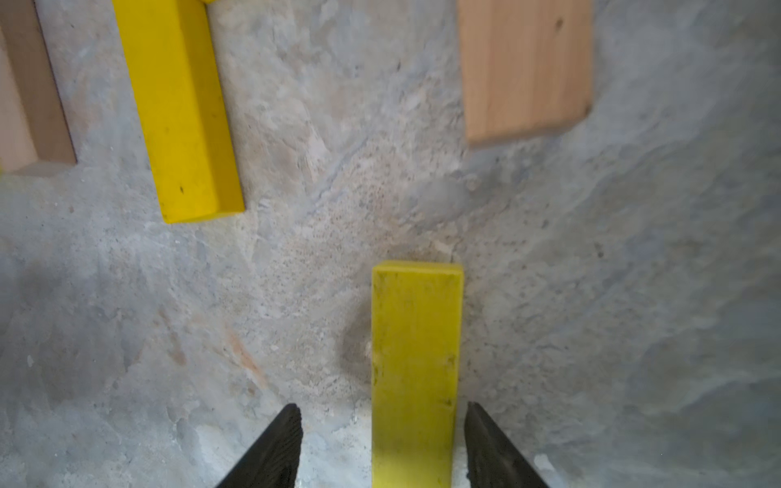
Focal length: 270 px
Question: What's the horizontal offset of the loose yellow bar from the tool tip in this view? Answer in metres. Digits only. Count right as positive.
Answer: 0.012

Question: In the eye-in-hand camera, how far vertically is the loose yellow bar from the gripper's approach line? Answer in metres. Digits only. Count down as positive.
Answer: -0.021

